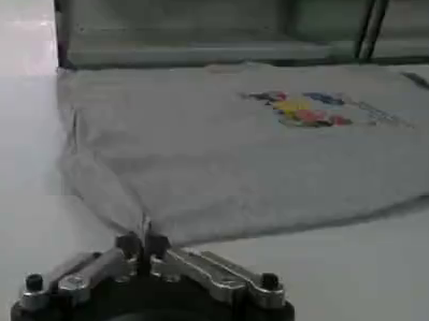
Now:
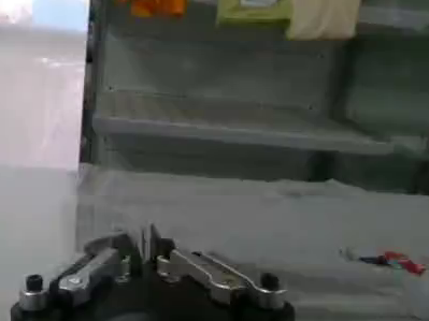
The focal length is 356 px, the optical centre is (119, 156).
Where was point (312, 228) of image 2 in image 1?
[223, 87]
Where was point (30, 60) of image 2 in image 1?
[3, 12]
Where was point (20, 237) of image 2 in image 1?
[21, 104]
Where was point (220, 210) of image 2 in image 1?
[160, 84]
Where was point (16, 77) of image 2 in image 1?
out of view
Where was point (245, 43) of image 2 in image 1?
out of view
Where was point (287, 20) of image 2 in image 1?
out of view
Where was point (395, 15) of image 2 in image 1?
out of view
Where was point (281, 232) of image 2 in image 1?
[199, 90]
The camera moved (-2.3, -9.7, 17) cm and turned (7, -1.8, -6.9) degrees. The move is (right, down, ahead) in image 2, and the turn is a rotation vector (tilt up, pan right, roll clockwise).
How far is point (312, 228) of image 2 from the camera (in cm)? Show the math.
Match in image 1: (223, 87)
Lens distortion: small
With the camera's turn undone = (223, 87) rotated by (-7, 1.8, 6.9) degrees = (239, 144)
Parallax in y = 144 - 228 = -84 px
Pixels from centre = 144 - 156 = -12 px
Depth = (focal length · move down - pixels from centre · move ahead) / parallax = (356 · (-9.7) - (-12) · 17) / (-84) = (-3453.2 - (-204)) / (-84) = -3249.2 / (-84) = 38.7 cm
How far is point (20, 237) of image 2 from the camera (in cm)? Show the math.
Match in image 1: (21, 104)
Lens distortion: small
With the camera's turn undone = (21, 104) rotated by (-7, 1.8, 6.9) degrees = (38, 138)
Parallax in y = 138 - 237 = -99 px
Pixels from centre = 138 - 156 = -18 px
Depth = (focal length · move down - pixels from centre · move ahead) / parallax = (356 · (-9.7) - (-18) · 17) / (-99) = (-3453.2 - (-306)) / (-99) = -3147.2 / (-99) = 31.8 cm
